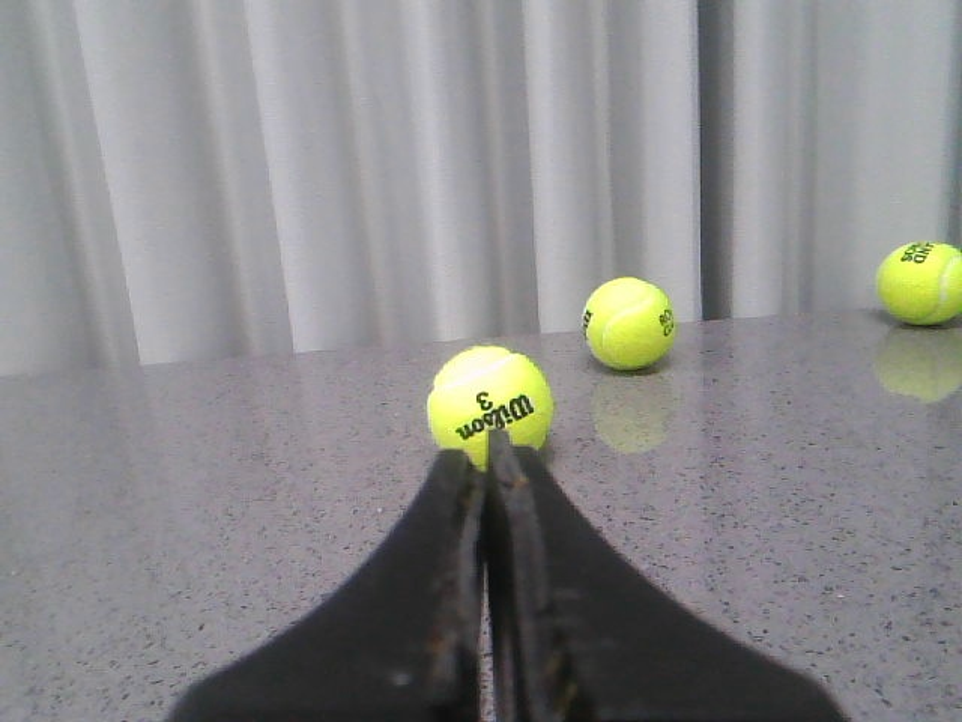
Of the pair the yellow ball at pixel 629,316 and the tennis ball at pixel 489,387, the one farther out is the yellow ball.
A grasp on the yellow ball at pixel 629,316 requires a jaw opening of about 6.5 centimeters.
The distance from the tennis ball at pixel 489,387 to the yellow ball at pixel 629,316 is 17.6 centimeters.
